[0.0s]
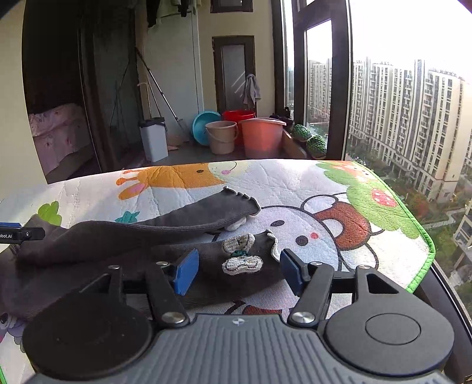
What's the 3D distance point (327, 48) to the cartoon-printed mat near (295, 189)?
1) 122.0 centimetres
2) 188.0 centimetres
1
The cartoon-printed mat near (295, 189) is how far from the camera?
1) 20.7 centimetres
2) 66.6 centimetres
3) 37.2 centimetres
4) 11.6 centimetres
3
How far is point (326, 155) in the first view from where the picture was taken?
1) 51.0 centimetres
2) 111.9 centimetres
2
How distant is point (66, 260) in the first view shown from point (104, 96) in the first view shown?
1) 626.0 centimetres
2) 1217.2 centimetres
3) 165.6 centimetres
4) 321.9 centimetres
3
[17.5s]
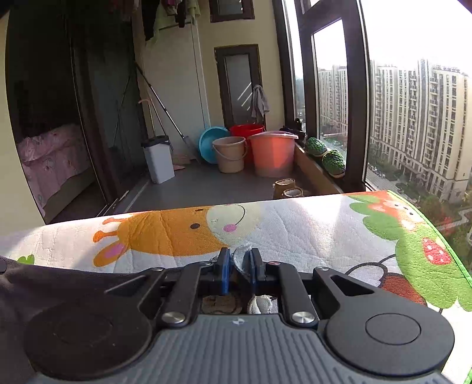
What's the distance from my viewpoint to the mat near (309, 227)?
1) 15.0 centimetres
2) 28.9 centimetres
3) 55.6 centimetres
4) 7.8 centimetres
2
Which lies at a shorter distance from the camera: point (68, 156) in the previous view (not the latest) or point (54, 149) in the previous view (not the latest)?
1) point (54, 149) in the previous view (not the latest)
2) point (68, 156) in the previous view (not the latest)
1
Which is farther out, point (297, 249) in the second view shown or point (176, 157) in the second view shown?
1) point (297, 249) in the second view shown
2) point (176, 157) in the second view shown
2
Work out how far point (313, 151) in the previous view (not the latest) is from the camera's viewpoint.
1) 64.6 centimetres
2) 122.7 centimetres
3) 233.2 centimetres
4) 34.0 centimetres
2
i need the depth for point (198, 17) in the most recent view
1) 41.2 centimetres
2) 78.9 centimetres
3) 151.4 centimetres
3
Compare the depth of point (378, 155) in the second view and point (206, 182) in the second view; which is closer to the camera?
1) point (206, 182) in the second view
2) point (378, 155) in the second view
2
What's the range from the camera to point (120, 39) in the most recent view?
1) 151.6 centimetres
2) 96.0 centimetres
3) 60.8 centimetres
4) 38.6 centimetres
1
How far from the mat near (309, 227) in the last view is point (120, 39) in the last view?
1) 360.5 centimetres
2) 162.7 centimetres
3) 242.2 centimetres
3
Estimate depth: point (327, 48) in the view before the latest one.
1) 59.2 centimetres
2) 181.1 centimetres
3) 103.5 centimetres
3
